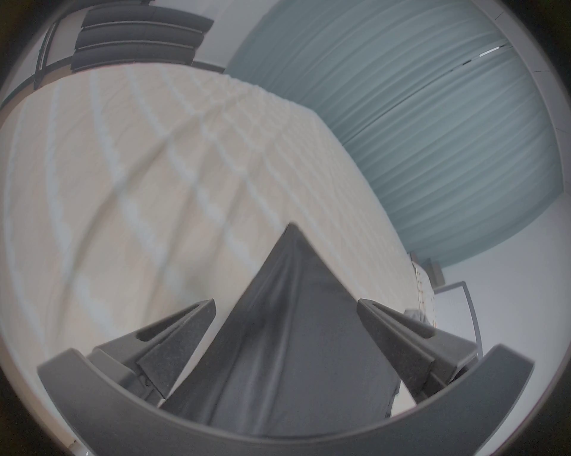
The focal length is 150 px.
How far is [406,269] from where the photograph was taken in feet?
2.736

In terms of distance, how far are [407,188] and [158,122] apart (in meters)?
1.679

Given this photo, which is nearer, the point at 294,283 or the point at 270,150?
the point at 294,283

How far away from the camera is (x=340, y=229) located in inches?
14.15

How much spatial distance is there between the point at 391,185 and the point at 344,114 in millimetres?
786

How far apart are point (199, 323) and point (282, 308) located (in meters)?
0.108

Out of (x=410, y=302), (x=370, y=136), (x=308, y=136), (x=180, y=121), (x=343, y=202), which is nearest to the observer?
(x=180, y=121)

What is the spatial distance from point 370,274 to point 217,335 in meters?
0.396

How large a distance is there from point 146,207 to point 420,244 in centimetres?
203.4

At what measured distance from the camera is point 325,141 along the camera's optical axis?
67.1 cm

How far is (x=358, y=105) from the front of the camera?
3.474 feet

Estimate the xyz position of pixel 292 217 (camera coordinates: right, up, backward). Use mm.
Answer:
(11, 18, -255)

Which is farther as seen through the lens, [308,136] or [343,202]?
[308,136]

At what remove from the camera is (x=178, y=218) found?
0.134 meters

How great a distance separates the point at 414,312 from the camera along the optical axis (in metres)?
0.468

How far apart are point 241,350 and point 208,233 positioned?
0.120 m

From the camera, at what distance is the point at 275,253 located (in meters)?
0.196

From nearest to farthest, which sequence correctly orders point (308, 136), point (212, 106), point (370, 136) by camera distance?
point (212, 106), point (308, 136), point (370, 136)

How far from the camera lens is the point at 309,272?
0.222 metres

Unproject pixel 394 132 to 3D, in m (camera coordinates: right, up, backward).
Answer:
(0.941, 0.826, -1.019)

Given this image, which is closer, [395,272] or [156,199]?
[156,199]

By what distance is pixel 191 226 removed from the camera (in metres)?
0.141

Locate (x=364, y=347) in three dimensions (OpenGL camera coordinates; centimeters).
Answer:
(14.8, -22.2, -22.3)
